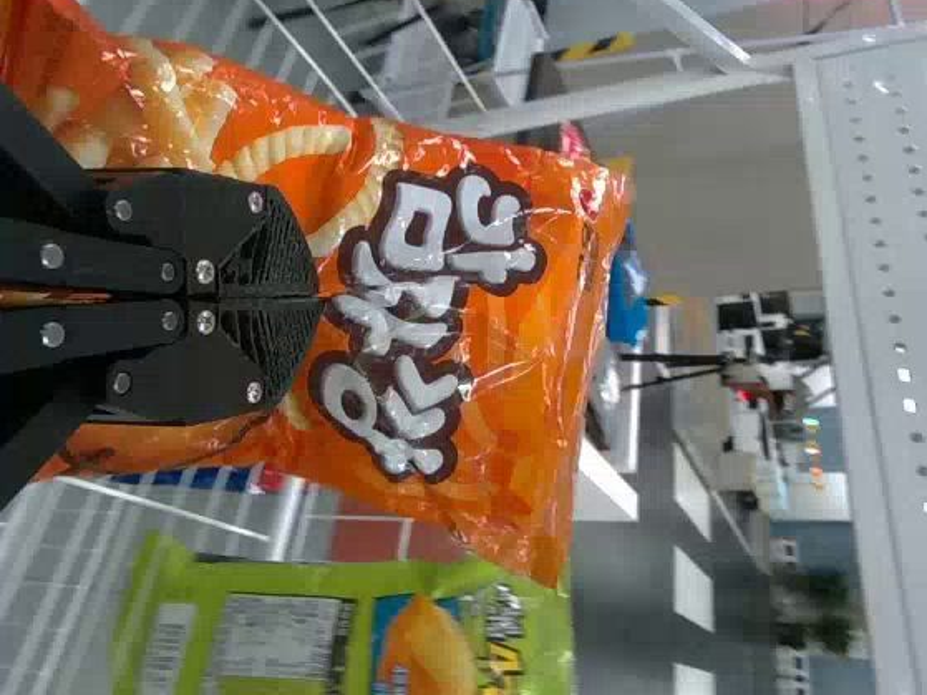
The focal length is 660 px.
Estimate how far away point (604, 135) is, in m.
2.045
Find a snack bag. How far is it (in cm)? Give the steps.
Position in the image: (219, 627)
Endpoints: (120, 614), (569, 614)
Apparent span = 569 - 120 = 449 px
True span ~ 22.6 cm
Depth = focal length * true span / apparent span = 660 * 22.6 / 449 = 33.2 cm
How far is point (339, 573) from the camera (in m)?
0.324
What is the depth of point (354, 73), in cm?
213.6
